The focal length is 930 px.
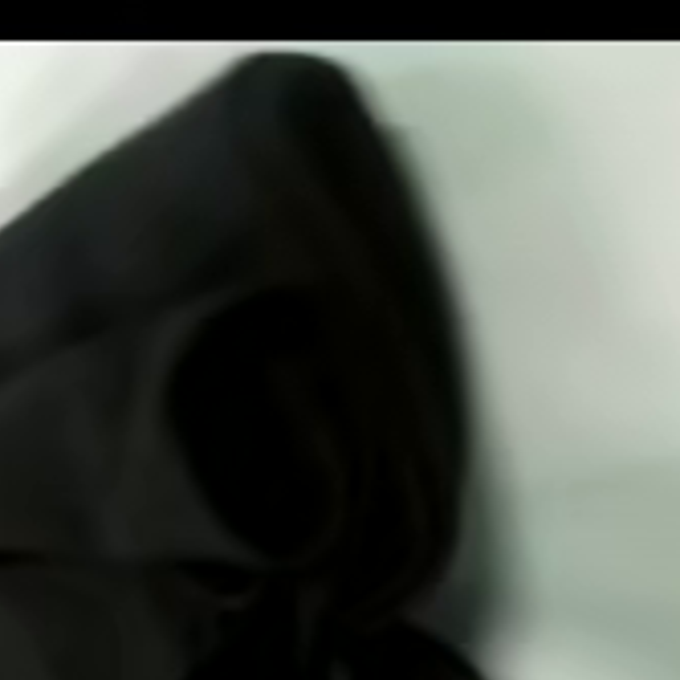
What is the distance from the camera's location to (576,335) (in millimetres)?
143

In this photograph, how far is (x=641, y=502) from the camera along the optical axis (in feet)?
0.474

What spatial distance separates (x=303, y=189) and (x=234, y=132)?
1.9 centimetres

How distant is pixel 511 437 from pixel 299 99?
69 millimetres

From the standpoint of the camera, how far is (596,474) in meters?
0.148

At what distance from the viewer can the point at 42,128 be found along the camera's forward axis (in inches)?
8.52

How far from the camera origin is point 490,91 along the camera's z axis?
0.463 feet

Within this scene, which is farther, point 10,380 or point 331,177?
point 10,380

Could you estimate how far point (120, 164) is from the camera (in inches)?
7.91

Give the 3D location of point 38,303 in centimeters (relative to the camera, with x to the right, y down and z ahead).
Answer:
(-7.3, -0.9, 22.5)

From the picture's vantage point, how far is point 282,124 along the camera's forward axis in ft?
0.558

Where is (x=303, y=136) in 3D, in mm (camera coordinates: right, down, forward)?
(-7, -36, 169)

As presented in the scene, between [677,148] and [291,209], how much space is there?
71 millimetres

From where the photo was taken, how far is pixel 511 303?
14.9 centimetres

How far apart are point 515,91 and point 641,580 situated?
78 millimetres

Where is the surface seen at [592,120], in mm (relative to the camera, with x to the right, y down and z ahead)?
(34, -30, 131)

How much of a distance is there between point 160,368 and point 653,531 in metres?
0.107

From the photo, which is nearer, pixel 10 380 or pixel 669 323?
pixel 669 323

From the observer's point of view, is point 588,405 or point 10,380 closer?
point 588,405

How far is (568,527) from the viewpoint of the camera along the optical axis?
15.5 centimetres

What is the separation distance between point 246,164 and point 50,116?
0.061 m
